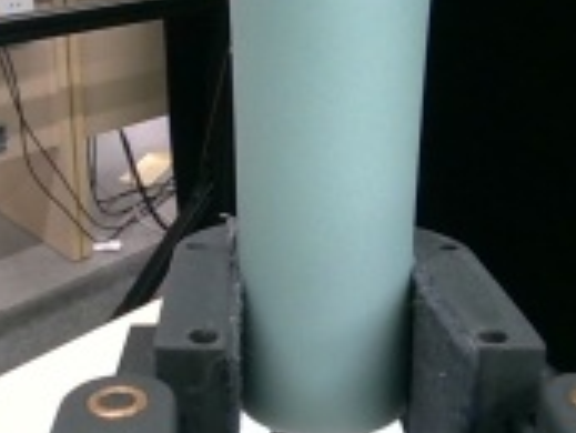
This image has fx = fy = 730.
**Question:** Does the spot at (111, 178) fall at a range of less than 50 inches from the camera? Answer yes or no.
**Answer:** no

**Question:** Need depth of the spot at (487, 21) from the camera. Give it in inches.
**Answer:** about 36.3 inches

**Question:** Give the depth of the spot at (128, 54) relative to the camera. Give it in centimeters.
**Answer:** about 178.1 centimeters

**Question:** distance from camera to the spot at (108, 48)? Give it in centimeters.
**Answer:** about 172.7 centimeters

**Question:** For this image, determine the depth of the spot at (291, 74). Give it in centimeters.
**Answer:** about 8.2 centimeters

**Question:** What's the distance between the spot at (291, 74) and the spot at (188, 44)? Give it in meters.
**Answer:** about 1.740 meters

